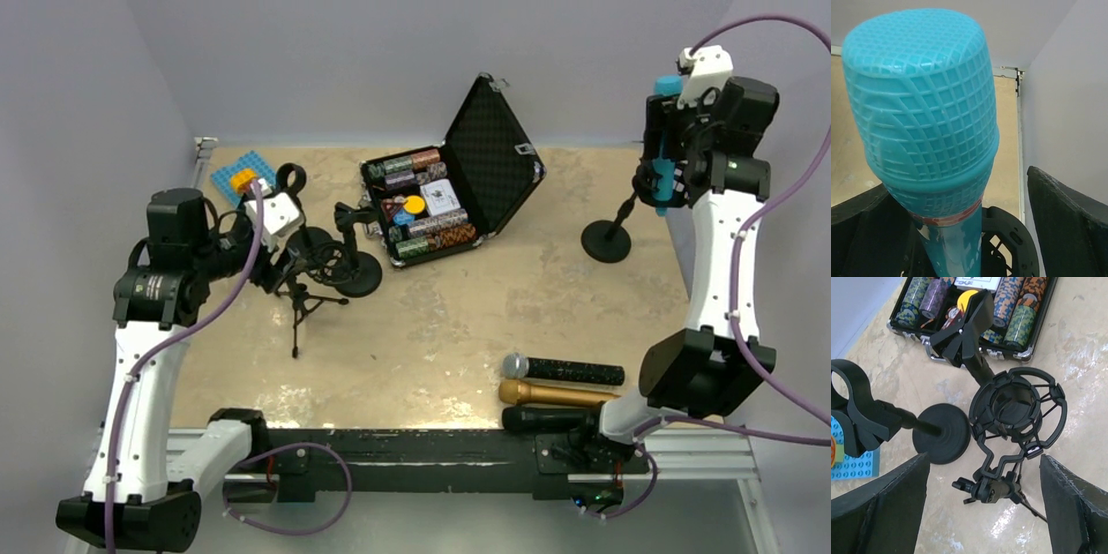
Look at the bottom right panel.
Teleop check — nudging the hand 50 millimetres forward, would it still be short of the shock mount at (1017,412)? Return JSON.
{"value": true}
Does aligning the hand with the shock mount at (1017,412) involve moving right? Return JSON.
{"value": true}
